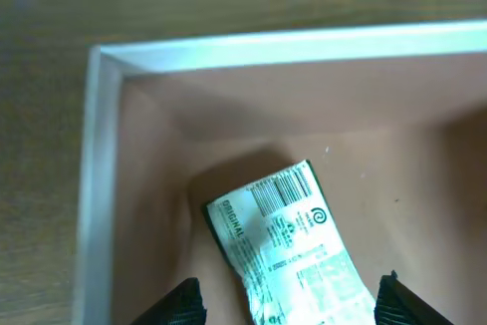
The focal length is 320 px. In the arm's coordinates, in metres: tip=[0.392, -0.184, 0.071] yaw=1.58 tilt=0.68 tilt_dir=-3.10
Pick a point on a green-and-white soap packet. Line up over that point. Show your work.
Green-and-white soap packet: at (287, 260)
Spot straight below the gripper: (292, 280)
Gap right in the image ≈ -0.003 m
Gap up in the image ≈ 0.009 m
Image right, in the arm's axes = (cos(yaw), sin(yaw)) = (cos(1.58), sin(1.58)) = (-0.009, 1.000)
Image up, in the arm's axes = (-sin(yaw), cos(yaw)) = (-1.000, -0.009)
Move = gap right · image right + gap up · image up = -0.003 · (-0.009, 1.000) + 0.009 · (-1.000, -0.009) = (-0.009, -0.003) m
New position = tip + move = (0.392, -0.184) + (-0.009, -0.003) = (0.383, -0.187) m
Length of the move = √((-0.009)² + (-0.003)²) = 0.009 m
Lined up already (within 0.02 m)? 0.009 < 0.02, so yes
